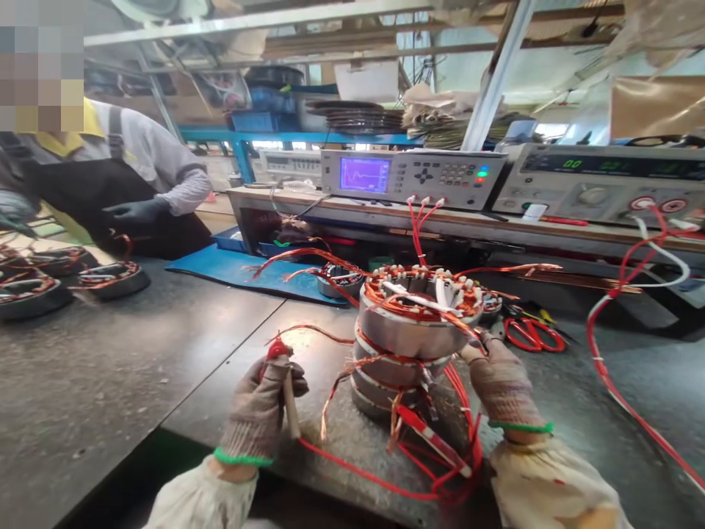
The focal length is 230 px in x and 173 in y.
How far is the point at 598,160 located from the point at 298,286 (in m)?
0.698

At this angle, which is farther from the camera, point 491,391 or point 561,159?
point 561,159

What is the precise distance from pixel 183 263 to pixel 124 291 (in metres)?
0.190

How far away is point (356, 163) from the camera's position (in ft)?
1.739

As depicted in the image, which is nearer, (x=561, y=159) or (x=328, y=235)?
(x=561, y=159)

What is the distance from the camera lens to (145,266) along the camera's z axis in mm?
754

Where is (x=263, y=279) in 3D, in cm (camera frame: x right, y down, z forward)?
(-25.0, 5.6, 65.0)

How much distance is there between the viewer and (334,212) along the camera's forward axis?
1.951ft

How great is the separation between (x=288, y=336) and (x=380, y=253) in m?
0.496

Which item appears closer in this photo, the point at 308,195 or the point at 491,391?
the point at 491,391

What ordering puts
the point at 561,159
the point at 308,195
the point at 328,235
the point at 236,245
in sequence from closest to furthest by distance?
the point at 561,159
the point at 308,195
the point at 236,245
the point at 328,235

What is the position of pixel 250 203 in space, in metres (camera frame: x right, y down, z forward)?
(-0.286, -0.228, 0.649)

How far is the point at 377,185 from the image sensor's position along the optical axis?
0.548 metres

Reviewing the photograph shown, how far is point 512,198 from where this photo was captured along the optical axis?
0.483 metres

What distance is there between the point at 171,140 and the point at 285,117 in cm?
96.7

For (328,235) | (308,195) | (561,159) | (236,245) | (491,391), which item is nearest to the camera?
(491,391)

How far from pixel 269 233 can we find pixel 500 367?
73.4 centimetres

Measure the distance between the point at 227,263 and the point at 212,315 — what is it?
27.2 cm

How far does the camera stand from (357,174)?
549mm

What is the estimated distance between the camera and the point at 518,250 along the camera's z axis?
454 millimetres

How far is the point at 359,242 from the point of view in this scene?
89.5 centimetres

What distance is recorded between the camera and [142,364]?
1.374 ft

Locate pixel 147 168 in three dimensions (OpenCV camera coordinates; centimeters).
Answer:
(-61.9, -38.4, 70.0)
